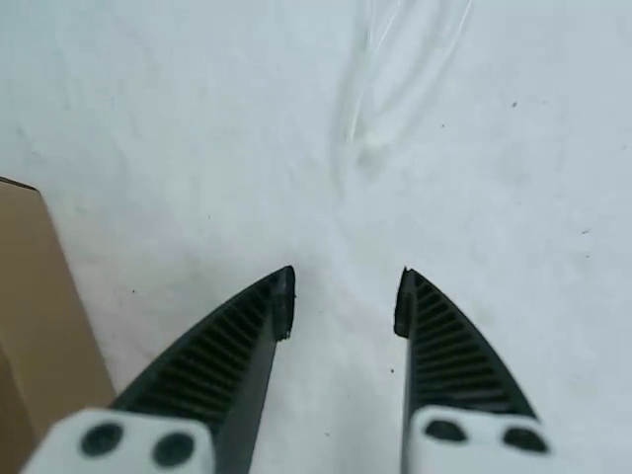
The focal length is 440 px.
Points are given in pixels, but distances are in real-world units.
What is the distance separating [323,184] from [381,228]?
31 mm

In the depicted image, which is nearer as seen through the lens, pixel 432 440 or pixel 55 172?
pixel 432 440

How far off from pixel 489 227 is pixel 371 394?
0.082 metres

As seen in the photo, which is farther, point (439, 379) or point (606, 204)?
point (606, 204)

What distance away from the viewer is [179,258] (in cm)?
18.9

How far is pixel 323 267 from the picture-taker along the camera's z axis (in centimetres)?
18.4

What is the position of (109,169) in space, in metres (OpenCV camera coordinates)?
(-0.096, -0.030, 0.197)

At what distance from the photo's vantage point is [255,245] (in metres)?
0.187

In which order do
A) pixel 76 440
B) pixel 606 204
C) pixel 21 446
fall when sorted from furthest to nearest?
pixel 606 204 → pixel 21 446 → pixel 76 440

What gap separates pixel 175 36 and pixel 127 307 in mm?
123

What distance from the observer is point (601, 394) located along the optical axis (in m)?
0.168

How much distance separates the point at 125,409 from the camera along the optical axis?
0.081 m

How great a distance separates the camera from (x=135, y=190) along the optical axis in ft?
0.638

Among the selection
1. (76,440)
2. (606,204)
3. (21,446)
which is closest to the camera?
(76,440)

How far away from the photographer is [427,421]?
3.01 inches

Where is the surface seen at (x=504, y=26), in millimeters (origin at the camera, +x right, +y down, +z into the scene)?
(76, -91, 192)

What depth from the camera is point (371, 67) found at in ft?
0.635

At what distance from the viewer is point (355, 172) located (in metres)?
0.188

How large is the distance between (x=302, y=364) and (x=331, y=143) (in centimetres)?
9.3

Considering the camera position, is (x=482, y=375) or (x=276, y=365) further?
(x=276, y=365)

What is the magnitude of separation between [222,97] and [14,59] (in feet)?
0.342

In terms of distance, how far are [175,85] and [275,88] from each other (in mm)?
45

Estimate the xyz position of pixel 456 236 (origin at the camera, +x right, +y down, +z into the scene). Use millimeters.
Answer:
(53, 0, 181)
